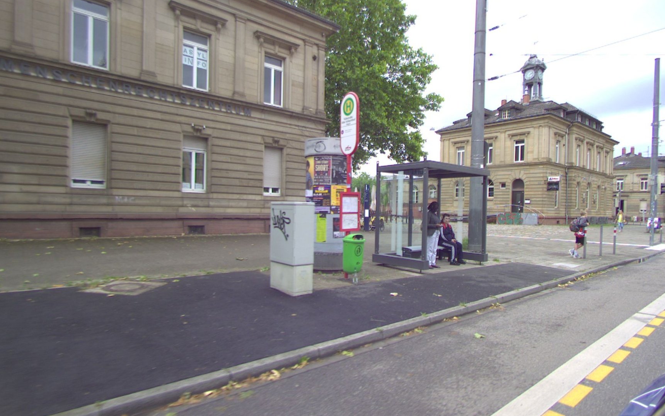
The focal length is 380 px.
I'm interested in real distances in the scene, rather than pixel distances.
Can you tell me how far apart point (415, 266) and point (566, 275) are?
12.5 feet

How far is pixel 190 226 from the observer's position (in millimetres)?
14875

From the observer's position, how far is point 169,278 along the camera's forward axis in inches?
284

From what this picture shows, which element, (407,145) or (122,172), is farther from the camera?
(407,145)

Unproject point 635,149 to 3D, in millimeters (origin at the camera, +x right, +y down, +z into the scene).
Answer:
(58398, -10868, 73588)

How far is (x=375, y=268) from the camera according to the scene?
350 inches

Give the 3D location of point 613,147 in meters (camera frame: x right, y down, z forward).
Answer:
(35.78, -7.41, 48.65)

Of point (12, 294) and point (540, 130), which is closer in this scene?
point (12, 294)

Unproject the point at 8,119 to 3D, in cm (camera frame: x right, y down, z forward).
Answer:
(-948, -249, 1131)

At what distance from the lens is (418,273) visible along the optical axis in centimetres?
841

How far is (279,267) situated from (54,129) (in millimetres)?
10075

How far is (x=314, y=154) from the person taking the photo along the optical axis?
825 centimetres

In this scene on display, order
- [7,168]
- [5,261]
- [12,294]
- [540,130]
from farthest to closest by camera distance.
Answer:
[540,130]
[7,168]
[5,261]
[12,294]

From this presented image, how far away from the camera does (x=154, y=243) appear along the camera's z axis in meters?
11.8

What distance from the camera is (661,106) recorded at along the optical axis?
30338mm

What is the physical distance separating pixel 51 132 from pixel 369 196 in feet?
50.7

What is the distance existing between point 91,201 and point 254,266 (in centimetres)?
733

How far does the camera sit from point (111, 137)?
42.5ft

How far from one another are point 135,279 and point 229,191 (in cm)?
886

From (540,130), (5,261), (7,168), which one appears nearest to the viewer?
(5,261)

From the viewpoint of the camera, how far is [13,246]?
1005 centimetres

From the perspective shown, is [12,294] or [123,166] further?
[123,166]

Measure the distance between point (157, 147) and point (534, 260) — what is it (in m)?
13.1
